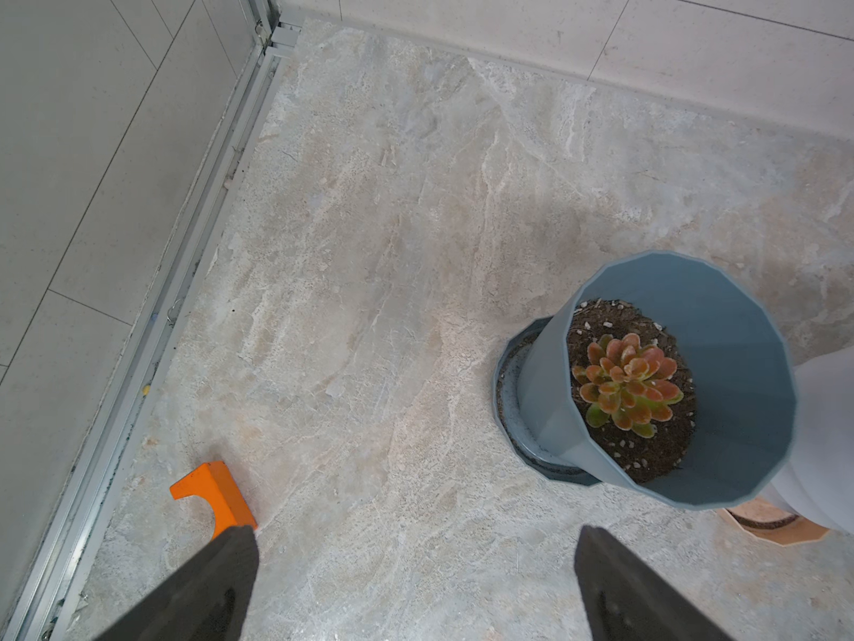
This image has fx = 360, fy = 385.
The succulent at pixel (629, 390) lies to the gripper's right.
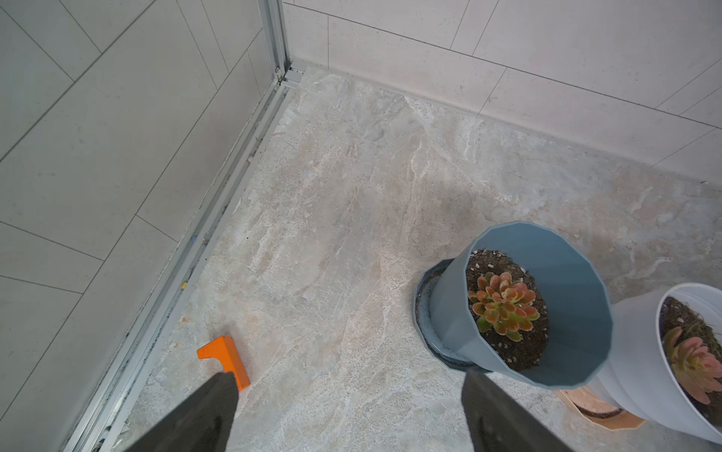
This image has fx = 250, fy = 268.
The succulent at pixel (502, 300) lies to the gripper's right.
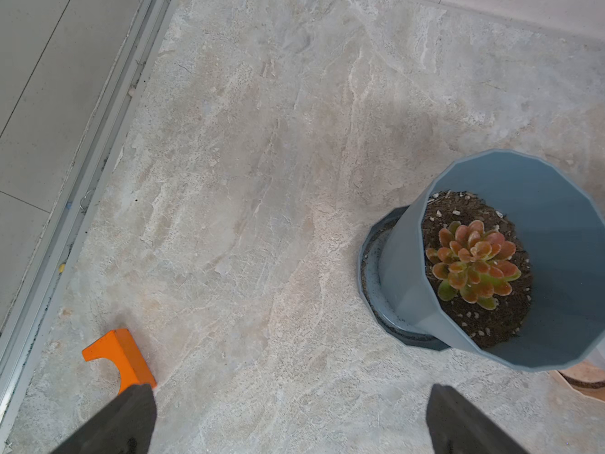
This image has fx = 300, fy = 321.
The blue-grey pot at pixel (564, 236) lies to the gripper's right.
